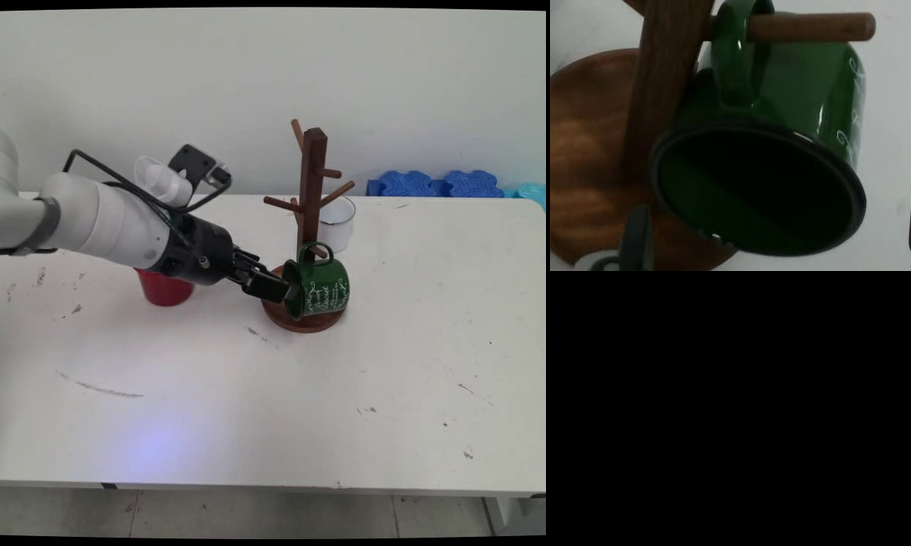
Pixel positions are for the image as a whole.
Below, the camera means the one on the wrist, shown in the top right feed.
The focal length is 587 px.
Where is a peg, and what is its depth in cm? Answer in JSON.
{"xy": [807, 26], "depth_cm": 20.2}
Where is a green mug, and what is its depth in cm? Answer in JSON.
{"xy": [797, 107], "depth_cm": 22.1}
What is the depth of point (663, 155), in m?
0.237
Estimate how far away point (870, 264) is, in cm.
34.2
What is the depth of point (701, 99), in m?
0.231
